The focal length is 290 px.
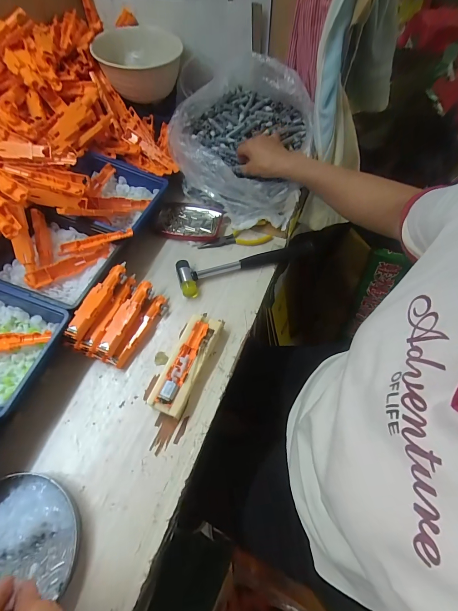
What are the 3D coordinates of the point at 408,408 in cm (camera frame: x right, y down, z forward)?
(12.9, 7.4, 21.2)

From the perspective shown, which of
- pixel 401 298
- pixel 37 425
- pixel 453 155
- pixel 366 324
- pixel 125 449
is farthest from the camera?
pixel 453 155

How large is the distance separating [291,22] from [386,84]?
21.1cm

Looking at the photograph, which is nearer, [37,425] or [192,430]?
[192,430]

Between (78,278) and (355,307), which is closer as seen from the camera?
(78,278)

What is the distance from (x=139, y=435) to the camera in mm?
367

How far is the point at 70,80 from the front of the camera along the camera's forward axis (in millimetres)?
527

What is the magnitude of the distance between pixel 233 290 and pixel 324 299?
423mm

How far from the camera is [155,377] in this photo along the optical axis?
0.404 m

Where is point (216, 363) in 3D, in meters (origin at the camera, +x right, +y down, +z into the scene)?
(-0.018, 0.081, 0.413)

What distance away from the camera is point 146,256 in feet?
1.636

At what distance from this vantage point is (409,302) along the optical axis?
26.6 centimetres

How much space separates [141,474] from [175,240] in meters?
0.362

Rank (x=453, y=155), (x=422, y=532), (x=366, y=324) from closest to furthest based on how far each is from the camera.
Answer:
(x=422, y=532), (x=366, y=324), (x=453, y=155)

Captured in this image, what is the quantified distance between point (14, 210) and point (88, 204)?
0.110m

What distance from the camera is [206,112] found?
1.929 ft

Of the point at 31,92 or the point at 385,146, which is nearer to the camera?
the point at 31,92

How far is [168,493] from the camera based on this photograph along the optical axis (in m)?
0.336

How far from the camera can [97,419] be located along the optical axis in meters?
0.379

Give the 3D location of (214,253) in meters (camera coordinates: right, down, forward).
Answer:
(-0.025, -0.089, 0.505)

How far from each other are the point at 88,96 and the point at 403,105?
655mm

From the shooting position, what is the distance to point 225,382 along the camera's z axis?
0.398m

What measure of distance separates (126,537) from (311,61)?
76.1cm
